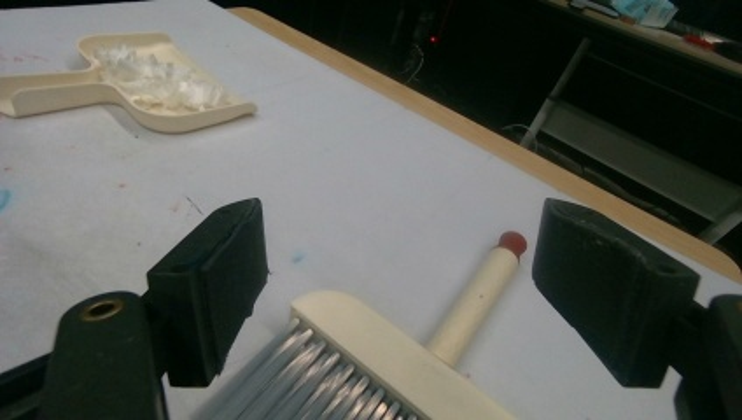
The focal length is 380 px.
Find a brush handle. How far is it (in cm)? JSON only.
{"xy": [447, 345], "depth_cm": 21.9}
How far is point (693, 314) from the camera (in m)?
0.07
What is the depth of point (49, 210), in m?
0.24
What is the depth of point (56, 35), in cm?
40.5
